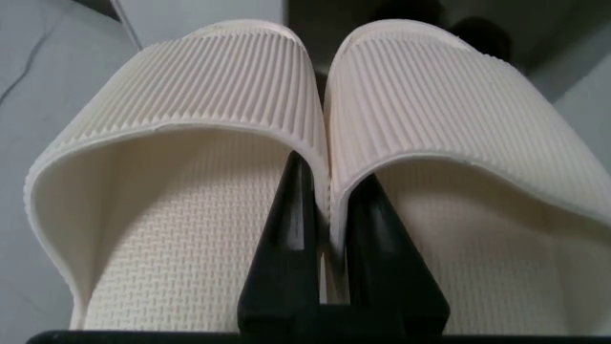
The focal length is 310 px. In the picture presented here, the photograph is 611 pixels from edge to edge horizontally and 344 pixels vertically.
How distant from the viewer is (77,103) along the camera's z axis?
87.2 cm

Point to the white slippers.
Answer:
(190, 124)

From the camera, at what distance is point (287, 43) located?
20.2 centimetres

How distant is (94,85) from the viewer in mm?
905
